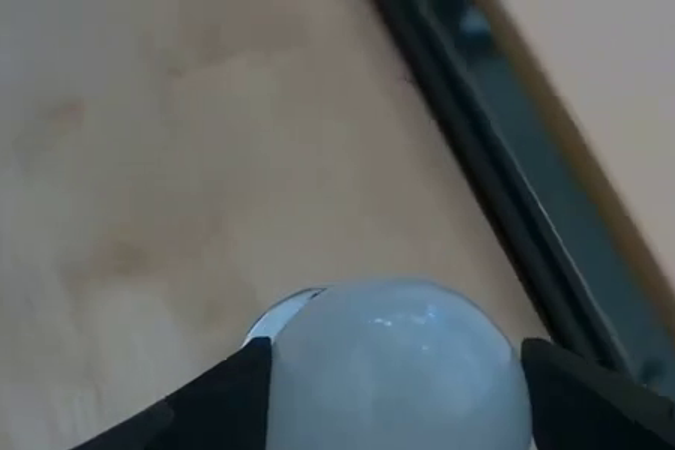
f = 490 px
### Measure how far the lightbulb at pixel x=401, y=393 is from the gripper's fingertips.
0.013 m

